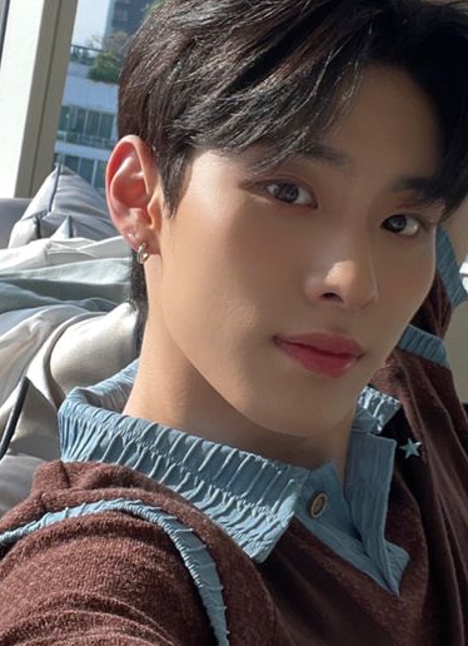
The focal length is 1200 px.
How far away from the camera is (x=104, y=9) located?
3.44m

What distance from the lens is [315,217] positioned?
91 cm

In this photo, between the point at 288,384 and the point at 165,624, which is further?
the point at 288,384

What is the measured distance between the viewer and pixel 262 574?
88 cm

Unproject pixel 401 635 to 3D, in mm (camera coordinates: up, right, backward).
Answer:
(-238, 128, -926)

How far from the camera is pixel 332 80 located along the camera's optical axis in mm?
906

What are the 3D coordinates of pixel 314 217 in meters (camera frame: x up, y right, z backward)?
(0.08, 0.06, -0.91)

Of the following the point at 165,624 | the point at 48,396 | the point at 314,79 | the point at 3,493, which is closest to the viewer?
the point at 165,624

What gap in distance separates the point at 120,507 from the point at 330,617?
0.21 m

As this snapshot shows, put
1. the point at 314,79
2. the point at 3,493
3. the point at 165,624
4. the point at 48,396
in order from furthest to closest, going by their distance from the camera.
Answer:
the point at 48,396, the point at 3,493, the point at 314,79, the point at 165,624

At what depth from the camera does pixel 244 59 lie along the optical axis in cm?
91

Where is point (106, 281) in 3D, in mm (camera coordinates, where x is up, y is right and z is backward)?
(61, -184, -1753)

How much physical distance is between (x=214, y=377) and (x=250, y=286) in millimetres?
81

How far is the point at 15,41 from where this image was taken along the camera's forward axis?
333cm

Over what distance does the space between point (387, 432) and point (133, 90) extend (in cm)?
40

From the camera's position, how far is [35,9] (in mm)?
3267

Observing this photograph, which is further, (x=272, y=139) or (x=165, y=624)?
(x=272, y=139)

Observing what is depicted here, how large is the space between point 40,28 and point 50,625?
2.80m

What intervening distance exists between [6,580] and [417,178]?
429 millimetres

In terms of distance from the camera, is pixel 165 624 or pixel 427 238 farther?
pixel 427 238

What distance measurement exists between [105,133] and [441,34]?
256 cm

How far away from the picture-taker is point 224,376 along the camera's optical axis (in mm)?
930

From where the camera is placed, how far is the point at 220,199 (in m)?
0.93
